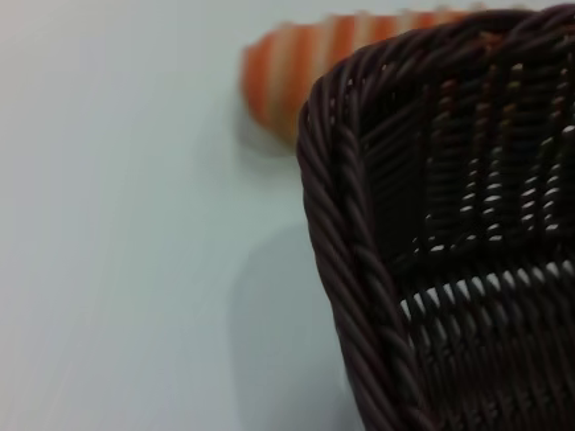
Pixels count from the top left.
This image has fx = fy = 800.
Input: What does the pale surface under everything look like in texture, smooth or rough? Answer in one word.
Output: Smooth
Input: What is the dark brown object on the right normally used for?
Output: Holding or carrying things
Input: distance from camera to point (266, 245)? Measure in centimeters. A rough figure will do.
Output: approx. 41 centimetres
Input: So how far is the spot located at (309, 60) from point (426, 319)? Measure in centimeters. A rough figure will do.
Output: approx. 15 centimetres
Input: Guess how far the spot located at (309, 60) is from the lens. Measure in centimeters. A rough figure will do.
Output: approx. 42 centimetres
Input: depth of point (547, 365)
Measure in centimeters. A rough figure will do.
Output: approx. 37 centimetres
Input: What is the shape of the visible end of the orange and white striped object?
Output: Rounded and blunt
